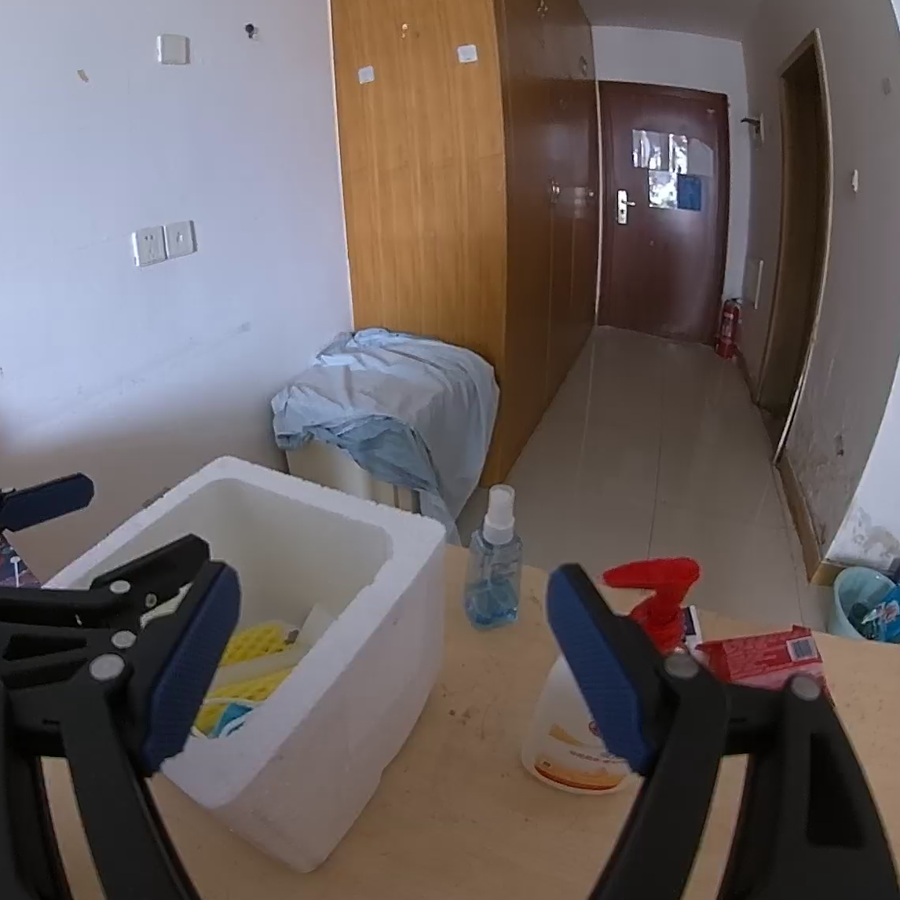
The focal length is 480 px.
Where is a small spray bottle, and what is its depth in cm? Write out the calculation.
Position in the image: (493, 580)
Edges: (469, 555), (521, 559)
Size in pixels = √((521 - 469)² + (559 - 555)²) = 52 px
True size ≈ 4.0 cm
Depth = focal length · true size / size in pixels = 480 · 4.0 / 52 = 36.9 cm
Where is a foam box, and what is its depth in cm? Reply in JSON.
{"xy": [293, 779], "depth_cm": 15.4}
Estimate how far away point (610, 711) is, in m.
0.074
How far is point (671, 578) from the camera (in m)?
0.152
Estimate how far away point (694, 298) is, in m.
3.070
